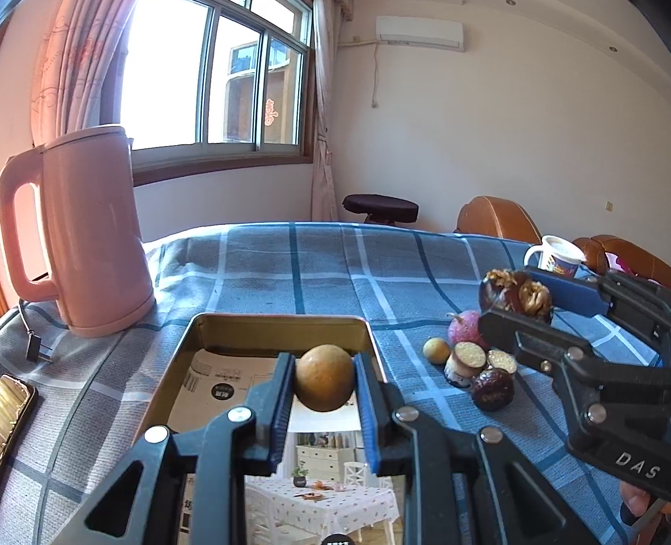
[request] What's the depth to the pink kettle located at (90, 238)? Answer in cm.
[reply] About 20.8 centimetres.
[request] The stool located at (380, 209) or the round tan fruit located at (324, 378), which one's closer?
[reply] The round tan fruit.
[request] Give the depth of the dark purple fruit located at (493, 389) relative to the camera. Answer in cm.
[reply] About 18.7 centimetres.
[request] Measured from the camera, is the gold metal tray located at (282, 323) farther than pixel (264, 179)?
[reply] No.
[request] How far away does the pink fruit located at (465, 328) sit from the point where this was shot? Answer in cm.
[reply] About 24.7 centimetres.
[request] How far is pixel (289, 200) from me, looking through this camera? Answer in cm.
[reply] About 212.5 centimetres.
